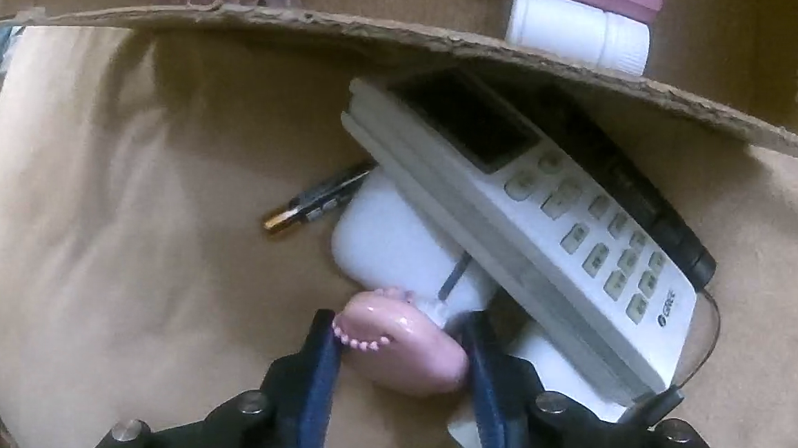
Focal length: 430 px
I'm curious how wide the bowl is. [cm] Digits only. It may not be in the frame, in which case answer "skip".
skip
